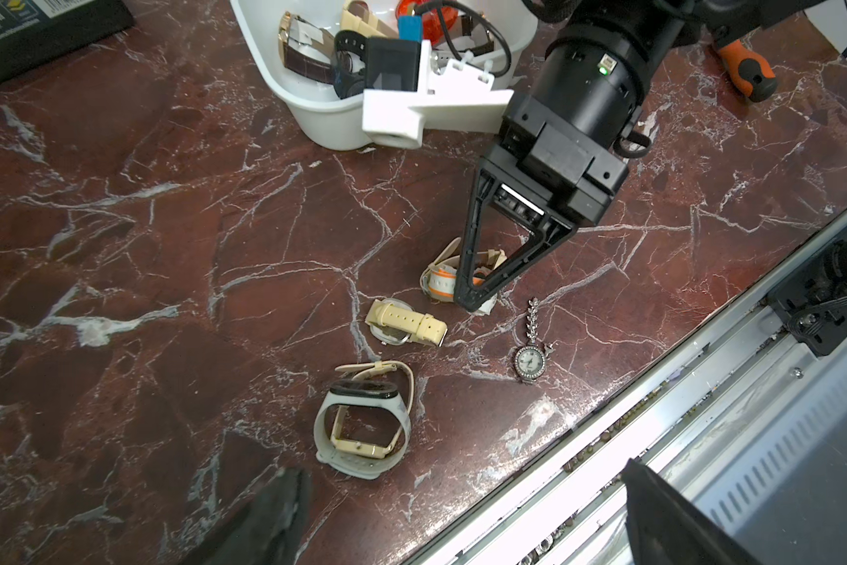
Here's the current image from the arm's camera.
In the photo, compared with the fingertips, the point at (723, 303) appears higher.
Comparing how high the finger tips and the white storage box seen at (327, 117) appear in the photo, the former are lower.
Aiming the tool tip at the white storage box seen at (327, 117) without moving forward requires 10.9 centimetres to the left and 8.6 centimetres up.
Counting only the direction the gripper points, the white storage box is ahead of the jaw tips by 22.8 centimetres.
